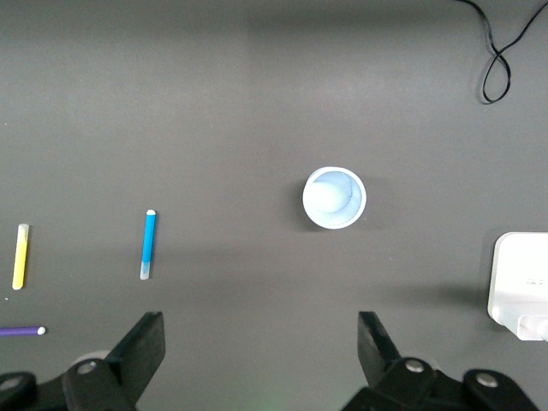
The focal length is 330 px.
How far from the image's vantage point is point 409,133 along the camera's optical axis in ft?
1.801

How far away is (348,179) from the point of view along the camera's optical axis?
526 mm

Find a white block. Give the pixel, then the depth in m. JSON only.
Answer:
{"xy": [520, 287], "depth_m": 0.564}

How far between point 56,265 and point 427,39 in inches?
30.32

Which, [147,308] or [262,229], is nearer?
[262,229]

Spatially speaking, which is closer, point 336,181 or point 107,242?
point 336,181

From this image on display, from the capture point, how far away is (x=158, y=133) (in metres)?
0.574

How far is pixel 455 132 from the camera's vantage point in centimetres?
54.4

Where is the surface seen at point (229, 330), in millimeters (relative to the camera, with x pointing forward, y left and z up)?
(626, 88, -235)

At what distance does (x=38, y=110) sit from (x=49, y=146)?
0.214 ft

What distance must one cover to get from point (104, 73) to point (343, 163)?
438mm

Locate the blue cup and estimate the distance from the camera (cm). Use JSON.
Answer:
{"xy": [334, 197], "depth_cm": 55.2}

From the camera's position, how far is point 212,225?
595 millimetres

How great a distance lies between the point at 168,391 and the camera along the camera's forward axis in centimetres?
65.6

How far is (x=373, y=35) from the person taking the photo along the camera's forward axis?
528 millimetres

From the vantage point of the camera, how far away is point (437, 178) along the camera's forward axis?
558 millimetres

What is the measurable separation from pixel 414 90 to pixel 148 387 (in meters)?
0.742

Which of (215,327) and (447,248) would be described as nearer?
(447,248)

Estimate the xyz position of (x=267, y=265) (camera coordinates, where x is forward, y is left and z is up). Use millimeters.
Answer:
(600, 16, -105)
